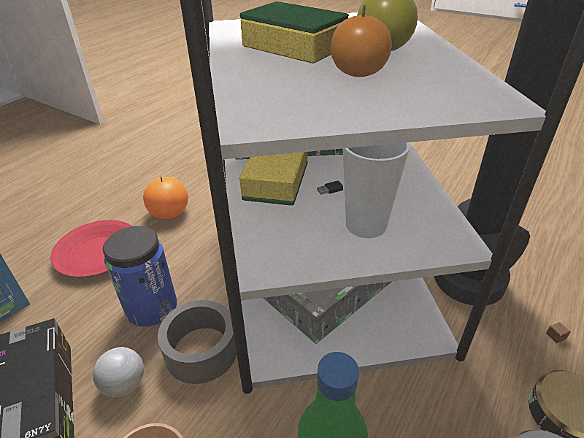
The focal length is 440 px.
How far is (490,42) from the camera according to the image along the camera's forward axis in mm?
1623

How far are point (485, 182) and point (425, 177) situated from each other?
77 millimetres

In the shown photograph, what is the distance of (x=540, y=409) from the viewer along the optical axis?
19.78 inches

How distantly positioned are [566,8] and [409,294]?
407mm

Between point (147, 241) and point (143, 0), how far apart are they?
6.882 ft

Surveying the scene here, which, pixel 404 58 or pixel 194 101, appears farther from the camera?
pixel 194 101

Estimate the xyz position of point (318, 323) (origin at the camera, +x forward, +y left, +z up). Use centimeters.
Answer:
(56.7, -3.5, -13.5)

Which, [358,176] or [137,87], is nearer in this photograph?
[358,176]

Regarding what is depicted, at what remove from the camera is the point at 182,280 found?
2.316ft

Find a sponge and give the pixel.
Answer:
[273, 178]

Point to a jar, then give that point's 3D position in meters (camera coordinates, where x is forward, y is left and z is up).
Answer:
(140, 275), at (0.568, 0.197, -0.074)

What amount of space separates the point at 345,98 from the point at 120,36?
1663mm

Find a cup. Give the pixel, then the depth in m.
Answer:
[371, 186], 0.452 m

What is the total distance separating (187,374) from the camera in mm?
551

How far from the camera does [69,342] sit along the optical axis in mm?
616

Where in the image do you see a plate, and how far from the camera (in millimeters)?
(85, 248), 764 millimeters

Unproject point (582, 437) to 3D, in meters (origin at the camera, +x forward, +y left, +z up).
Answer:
(0.473, -0.315, -0.237)

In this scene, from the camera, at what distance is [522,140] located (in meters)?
0.504

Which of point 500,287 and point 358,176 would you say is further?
point 500,287

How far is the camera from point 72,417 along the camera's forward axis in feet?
1.730

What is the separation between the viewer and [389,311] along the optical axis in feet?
2.084
